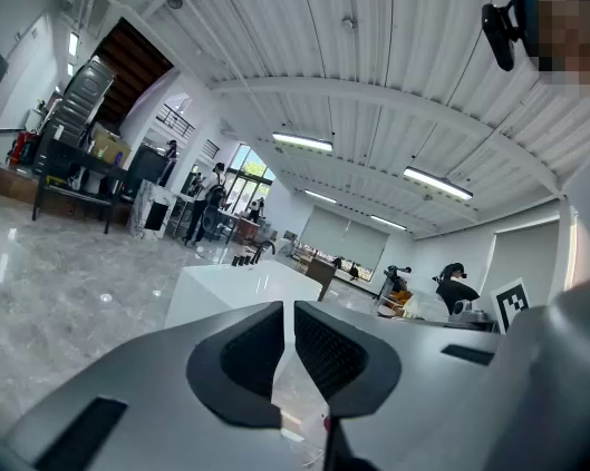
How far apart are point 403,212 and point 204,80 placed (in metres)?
5.666

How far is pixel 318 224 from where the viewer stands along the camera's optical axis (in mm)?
5022

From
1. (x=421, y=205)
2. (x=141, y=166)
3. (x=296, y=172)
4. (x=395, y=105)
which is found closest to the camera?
(x=395, y=105)

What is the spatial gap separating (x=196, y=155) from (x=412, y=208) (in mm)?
5188

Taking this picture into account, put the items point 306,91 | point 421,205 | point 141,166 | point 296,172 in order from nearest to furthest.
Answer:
point 306,91, point 141,166, point 421,205, point 296,172

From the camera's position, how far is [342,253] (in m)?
4.813

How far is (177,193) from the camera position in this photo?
259.1cm

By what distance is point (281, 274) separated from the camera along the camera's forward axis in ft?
5.803

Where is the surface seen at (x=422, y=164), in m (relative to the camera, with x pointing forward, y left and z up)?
(2.264, -2.119, 1.137)

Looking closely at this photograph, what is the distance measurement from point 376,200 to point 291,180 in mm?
2564

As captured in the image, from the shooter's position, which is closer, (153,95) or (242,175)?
(153,95)

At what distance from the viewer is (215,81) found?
2.113m

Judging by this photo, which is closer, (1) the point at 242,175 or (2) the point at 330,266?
(2) the point at 330,266

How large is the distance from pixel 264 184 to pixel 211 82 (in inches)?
118.23

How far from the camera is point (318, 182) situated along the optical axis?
486.8 centimetres

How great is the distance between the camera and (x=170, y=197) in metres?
2.114

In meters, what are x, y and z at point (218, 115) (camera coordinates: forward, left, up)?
(2.611, 1.497, 2.325)

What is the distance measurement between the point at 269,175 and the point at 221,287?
446.3 centimetres

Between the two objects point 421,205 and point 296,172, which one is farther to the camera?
point 296,172

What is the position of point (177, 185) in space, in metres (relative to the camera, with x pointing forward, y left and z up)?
(2.524, 2.076, 0.859)

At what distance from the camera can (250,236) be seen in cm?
470.3

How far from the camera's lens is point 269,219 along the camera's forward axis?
508.0 centimetres

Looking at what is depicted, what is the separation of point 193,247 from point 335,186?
3.993 m
